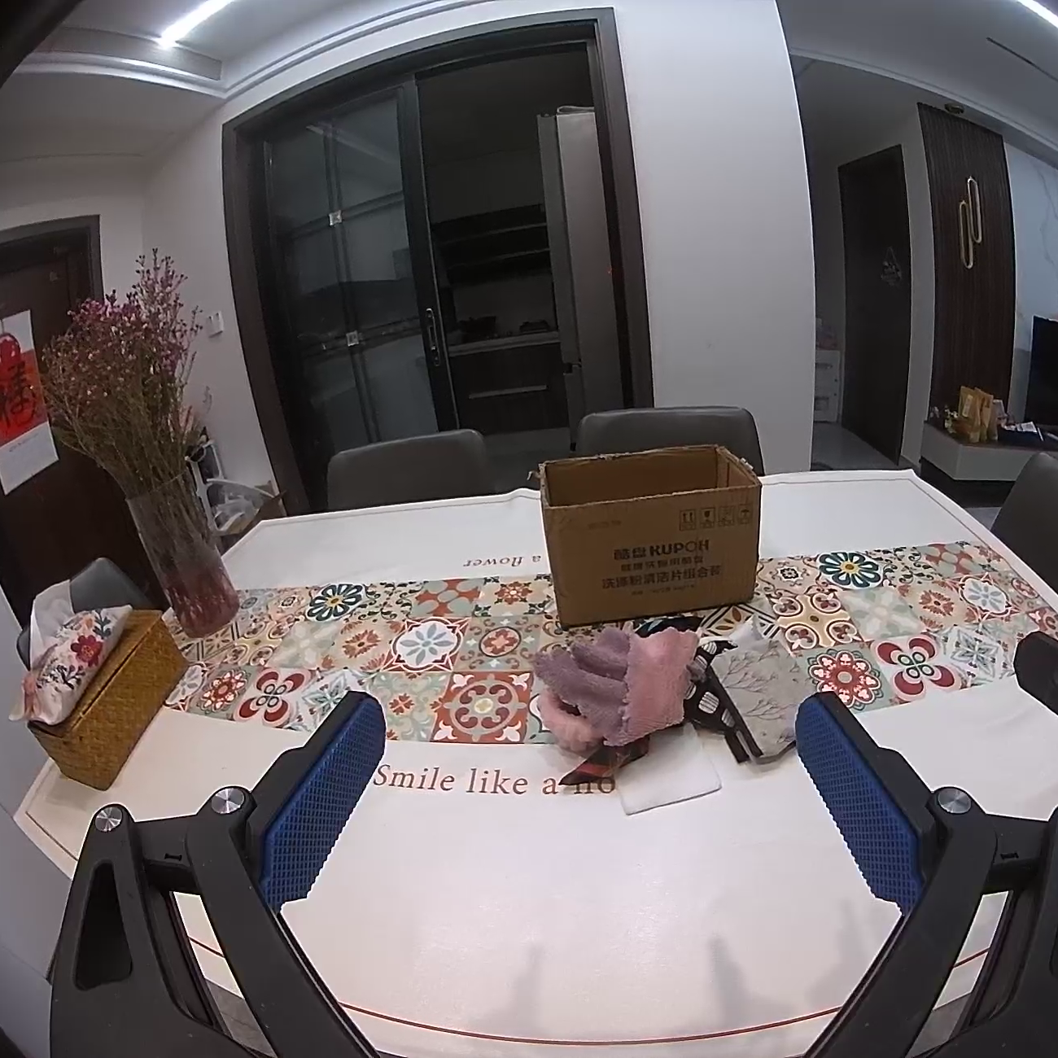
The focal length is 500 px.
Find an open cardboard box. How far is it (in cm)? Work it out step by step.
Location: (651, 534)
Opposite edges: (547, 546), (759, 518)
Size in pixels = √((759 - 547)² + (546 - 518)²) = 214 px
Real size ≈ 22.9 cm
Depth = focal length · real size / size in pixels = 500 · 22.9 / 214 = 53.5 cm
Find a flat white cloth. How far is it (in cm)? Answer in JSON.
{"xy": [674, 782], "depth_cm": 37.6}
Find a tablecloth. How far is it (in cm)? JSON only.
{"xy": [515, 880], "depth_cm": 31.3}
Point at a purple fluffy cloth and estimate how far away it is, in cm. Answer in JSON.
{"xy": [588, 676], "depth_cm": 38.9}
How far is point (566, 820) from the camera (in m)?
0.36
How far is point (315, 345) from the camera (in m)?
1.66
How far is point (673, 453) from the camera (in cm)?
62.9
